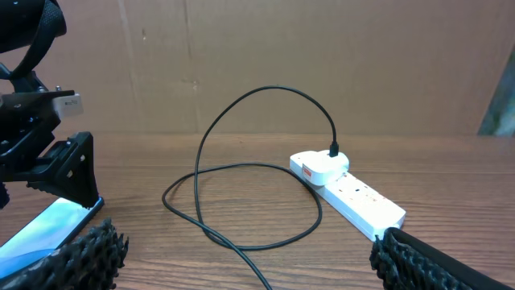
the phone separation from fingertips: 38 cm
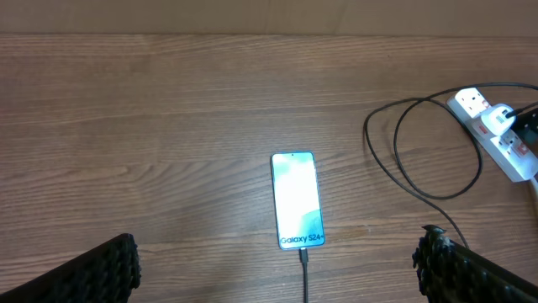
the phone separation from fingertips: 36 cm
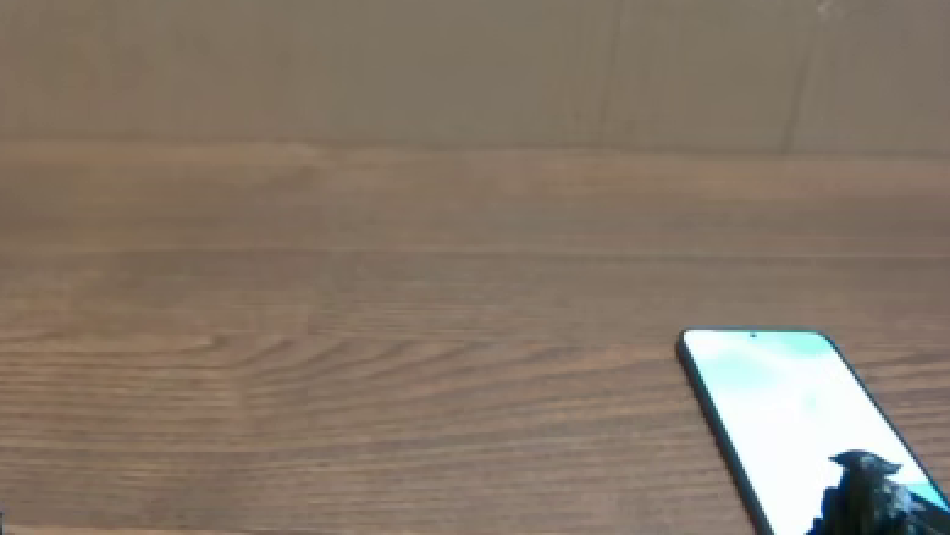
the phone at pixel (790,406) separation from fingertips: 32 cm
